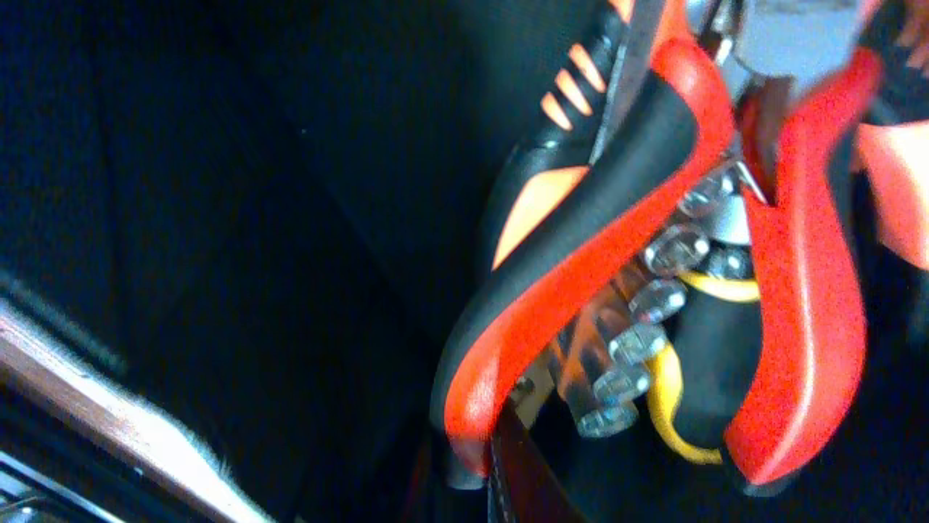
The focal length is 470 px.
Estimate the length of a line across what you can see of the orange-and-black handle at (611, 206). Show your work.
Real span: about 7.0 cm
Opposite edges: (444, 432), (714, 68)
Span in the image = sqrt((714 - 444)^2 + (432 - 68)^2) = 453 px
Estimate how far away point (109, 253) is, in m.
0.068
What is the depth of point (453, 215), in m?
0.133
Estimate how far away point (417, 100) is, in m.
0.118
